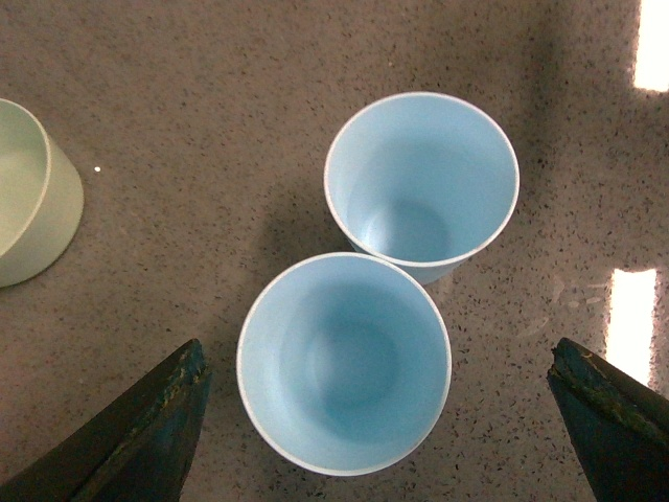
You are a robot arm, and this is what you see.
check: width of the blue cups at column 345, row 361 < 30mm? Write 1 for yes and 0 for no.

0

What depth would a depth sensor at the camera report for the blue cups at column 345, row 361? Roughly is fine.

225mm.

What's the straight distance from the blue cups at column 345, row 361 over to the table at column 210, row 85? Roughly is fine.

208mm.

